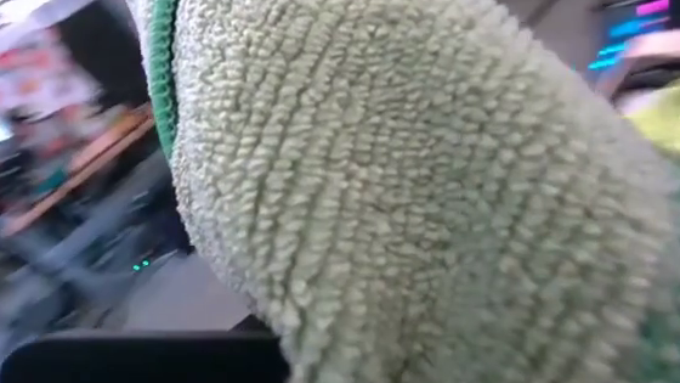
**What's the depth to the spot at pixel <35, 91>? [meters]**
Along the camera's viewing axis, the spot at pixel <35, 91> is 2.6 metres out.

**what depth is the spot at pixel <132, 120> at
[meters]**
The camera is separated from the spot at pixel <132, 120> by 2.7 metres.

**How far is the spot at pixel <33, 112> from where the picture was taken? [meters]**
As far as I can tell, the spot at pixel <33, 112> is 2.6 metres from the camera.

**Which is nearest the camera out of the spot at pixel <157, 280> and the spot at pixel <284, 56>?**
Of the spot at pixel <157, 280> and the spot at pixel <284, 56>, nearest the camera position is the spot at pixel <284, 56>.

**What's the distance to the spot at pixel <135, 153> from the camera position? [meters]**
The camera is separated from the spot at pixel <135, 153> by 2.7 metres.

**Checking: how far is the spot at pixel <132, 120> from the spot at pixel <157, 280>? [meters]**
Between the spot at pixel <132, 120> and the spot at pixel <157, 280>, the distance is 1.2 metres.

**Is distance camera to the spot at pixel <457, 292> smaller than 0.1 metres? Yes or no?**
yes

